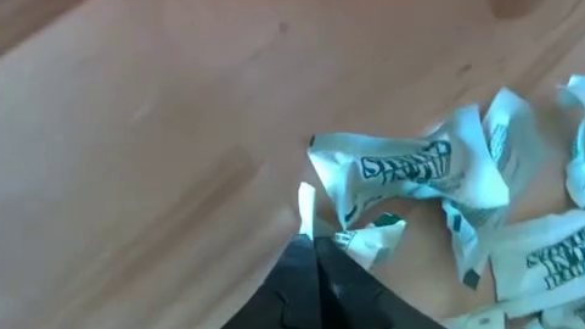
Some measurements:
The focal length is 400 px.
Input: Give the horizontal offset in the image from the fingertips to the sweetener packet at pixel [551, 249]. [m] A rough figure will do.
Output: Right by 0.08 m
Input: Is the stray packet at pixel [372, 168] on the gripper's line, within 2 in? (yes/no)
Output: Yes
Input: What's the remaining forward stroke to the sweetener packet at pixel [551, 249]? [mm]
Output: ~17 mm
